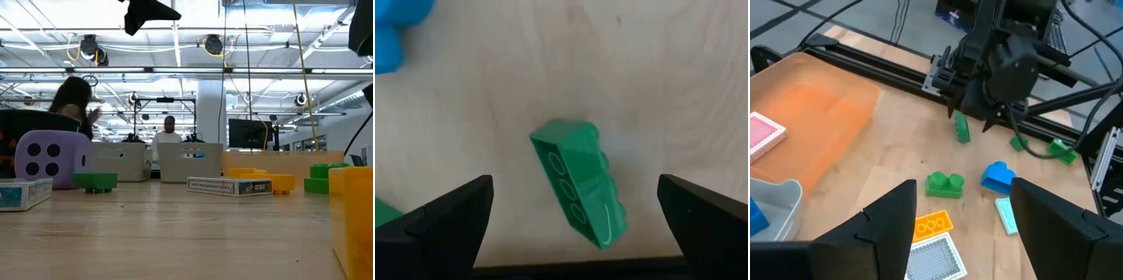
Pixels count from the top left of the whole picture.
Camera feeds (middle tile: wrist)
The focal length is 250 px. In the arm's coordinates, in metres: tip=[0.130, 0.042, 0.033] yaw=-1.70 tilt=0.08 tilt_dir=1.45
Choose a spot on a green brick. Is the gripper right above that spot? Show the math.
Green brick: pixel (580, 180)
Spot straight below the gripper: (575, 176)
Offset right in the image ~ 0.002 m
Offset up in the image ~ -0.003 m
Image right, in the arm's axes = (cos(yaw), sin(yaw)) = (cos(-1.70), sin(-1.70)) = (-0.129, -0.992)
Image up, in the arm's axes = (-sin(yaw), cos(yaw)) = (0.992, -0.129)
Move = offset right * image right + offset up * image up = 0.002 * (-0.129, -0.992) + (-0.003) * (0.992, -0.129) = (-0.003, -0.002) m
Goal = tip + move = (0.130, 0.042) + (-0.003, -0.002) = (0.127, 0.040) m
Distance to move = sqrt((-0.003)**2 + (-0.002)**2) = 0.004 m
Lined up (within 0.02 m)? 0.004 < 0.02, so yes
